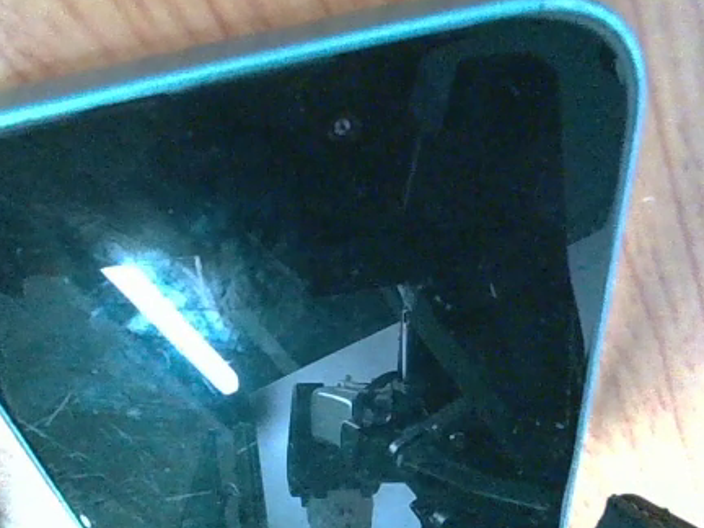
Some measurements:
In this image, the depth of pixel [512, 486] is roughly 9.5 centimeters.
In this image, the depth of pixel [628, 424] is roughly 10.8 centimeters.
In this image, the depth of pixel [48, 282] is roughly 6.0 centimeters.
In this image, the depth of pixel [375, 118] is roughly 5.9 centimeters.
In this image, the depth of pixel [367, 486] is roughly 8.9 centimeters.
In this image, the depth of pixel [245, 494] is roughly 8.4 centimeters.
